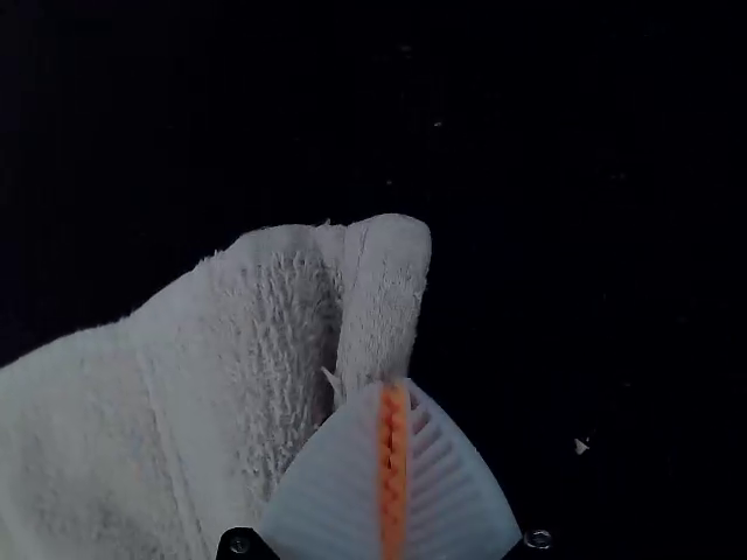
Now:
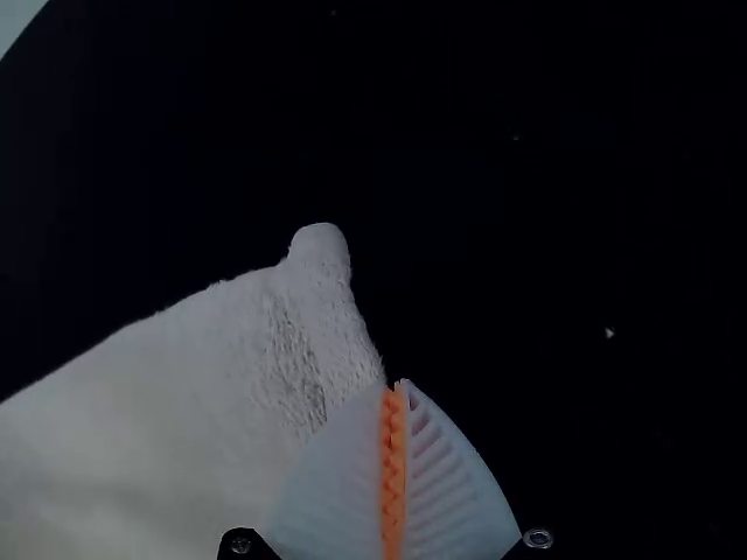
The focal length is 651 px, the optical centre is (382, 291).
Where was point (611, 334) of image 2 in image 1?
[582, 449]
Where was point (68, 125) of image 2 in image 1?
out of view
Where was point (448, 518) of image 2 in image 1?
moved
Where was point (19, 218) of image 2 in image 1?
out of view
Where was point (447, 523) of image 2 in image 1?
moved
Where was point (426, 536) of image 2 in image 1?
moved
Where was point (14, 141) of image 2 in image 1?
out of view
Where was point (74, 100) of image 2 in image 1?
out of view
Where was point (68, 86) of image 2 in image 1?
out of view
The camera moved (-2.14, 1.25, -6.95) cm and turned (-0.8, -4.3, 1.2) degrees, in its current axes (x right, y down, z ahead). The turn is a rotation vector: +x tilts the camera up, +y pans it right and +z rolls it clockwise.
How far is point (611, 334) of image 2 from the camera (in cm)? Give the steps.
Same point in image 1: (582, 449)
Lens distortion: too large to triangulate
Estimated depth: about 16.7 cm
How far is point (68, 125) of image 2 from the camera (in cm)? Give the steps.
Same point in image 1: out of view, so can't triangulate
Estimated depth: about 33.9 cm
